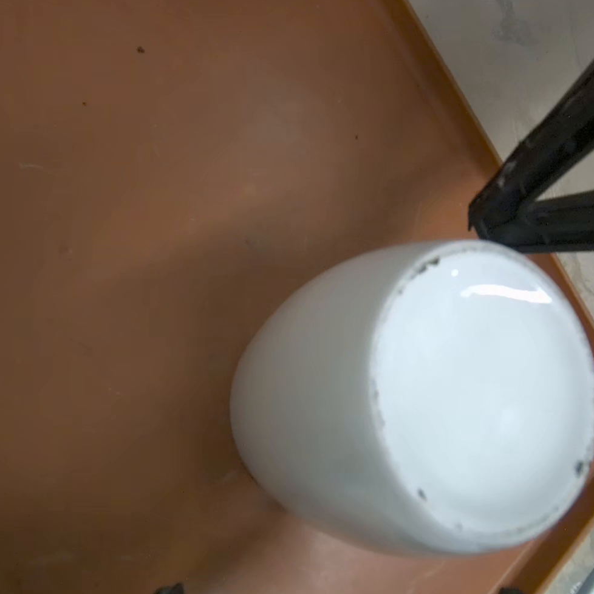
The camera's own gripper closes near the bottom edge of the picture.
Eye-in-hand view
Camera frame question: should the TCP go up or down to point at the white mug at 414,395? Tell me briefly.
In the picture, up.

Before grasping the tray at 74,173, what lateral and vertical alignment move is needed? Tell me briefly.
Adjust 9.8 cm to the left and 7.1 cm up.

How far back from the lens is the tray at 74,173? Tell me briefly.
It's about 15.4 cm away.

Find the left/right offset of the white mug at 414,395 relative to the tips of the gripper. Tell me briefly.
1.4 cm to the right, more or less.

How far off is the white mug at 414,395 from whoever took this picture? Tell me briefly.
7.2 cm, roughly.

